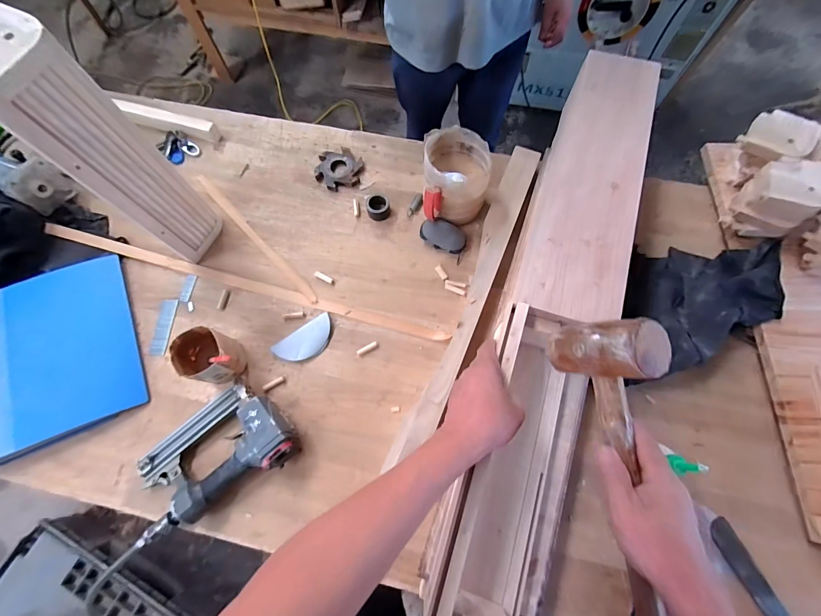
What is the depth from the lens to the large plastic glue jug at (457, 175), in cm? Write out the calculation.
Edges: (457, 125), (457, 224)
Actual size across the view ≈ 19.1 cm
Size in pixels = 224 − 125 = 99 px
Focal length ≈ 350 px
Depth = focal length × actual size ÷ size in pixels = 350 × 19.1 ÷ 99 = 67.5 cm
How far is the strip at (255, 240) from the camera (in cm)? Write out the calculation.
Edges: (197, 175), (317, 302)
Actual size across the view ≈ 36.1 cm
Size in pixels = √((317 − 197)² + (302 − 175)²) = 175 px
Depth = focal length × actual size ÷ size in pixels = 350 × 36.1 ÷ 175 = 72.2 cm
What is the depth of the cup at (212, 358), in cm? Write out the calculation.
Edges: (169, 355), (247, 355)
Actual size across the view ≈ 13.2 cm
Size in pixels = 247 − 169 = 78 px
Depth = focal length × actual size ÷ size in pixels = 350 × 13.2 ÷ 78 = 59.2 cm
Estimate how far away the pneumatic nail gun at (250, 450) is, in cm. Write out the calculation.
Edges: (145, 483), (271, 399)
Actual size across the view ≈ 24.2 cm
Size in pixels = √((271 − 145)² + (483 − 399)²) = 151 px
Depth = focal length × actual size ÷ size in pixels = 350 × 24.2 ÷ 151 = 56.1 cm
